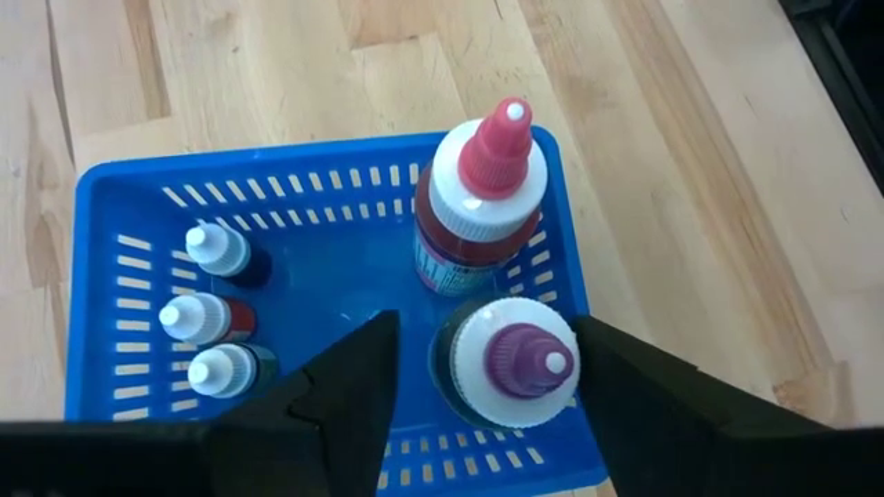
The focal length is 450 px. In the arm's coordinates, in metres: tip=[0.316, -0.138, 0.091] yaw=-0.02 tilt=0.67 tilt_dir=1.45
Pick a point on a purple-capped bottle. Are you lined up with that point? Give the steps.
Purple-capped bottle: at (504, 356)
Going straight down, the gripper lands at: (487, 331)
Error right in the image ≈ 0.000 m
Error up in the image ≈ -0.008 m
Image right, in the arm's axes = (cos(yaw), sin(yaw)) = (cos(-0.02), sin(-0.02)) = (1.000, -0.020)
Image up, in the arm's axes = (-sin(yaw), cos(yaw)) = (0.020, 1.000)
Move = error right * image right + error up * image up = 0.000 * (1.000, -0.020) + (-0.008) * (0.020, 1.000) = (0.000, -0.008) m
Target = tip + move = (0.316, -0.138) + (0.000, -0.008) = (0.316, -0.146) m
Distance to move = sqrt(0.000^2 + (-0.008)^2) = 0.008 m
Lined up (within 0.02 m)? 0.008 < 0.02, so yes
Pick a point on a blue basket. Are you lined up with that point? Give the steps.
Blue basket: at (318, 199)
Going straight down, the gripper lands at: (487, 331)
Error right in the image ≈ -0.054 m
Error up in the image ≈ 0.056 m
Image right, in the arm's axes = (cos(yaw), sin(yaw)) = (cos(-0.02), sin(-0.02)) = (1.000, -0.020)
Image up, in the arm's axes = (-sin(yaw), cos(yaw)) = (0.020, 1.000)
Move = error right * image right + error up * image up = -0.054 * (1.000, -0.020) + 0.056 * (0.020, 1.000) = (-0.053, 0.057) m
Target = tip + move = (0.316, -0.138) + (-0.053, 0.057) = (0.263, -0.081) m
Distance to move = sqrt((-0.053)^2 + 0.057^2) = 0.078 m
Lined up (within 0.02 m)? 0.078 >= 0.02, so no
